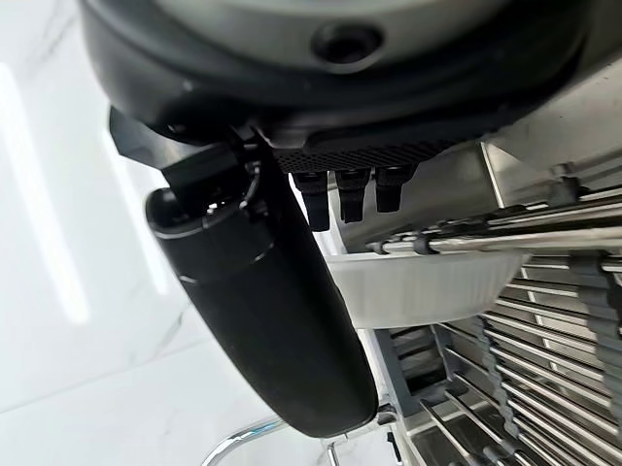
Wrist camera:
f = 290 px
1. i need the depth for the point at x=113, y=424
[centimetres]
It's roughly 45.5 cm from the lens.
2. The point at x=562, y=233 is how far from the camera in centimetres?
Close to 10.6 cm.
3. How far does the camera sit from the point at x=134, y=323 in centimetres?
46.0 cm.
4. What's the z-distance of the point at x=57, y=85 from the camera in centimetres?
Somewhere near 45.6 cm.
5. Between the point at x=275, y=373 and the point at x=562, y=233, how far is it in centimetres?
Looks like 11.1 cm.
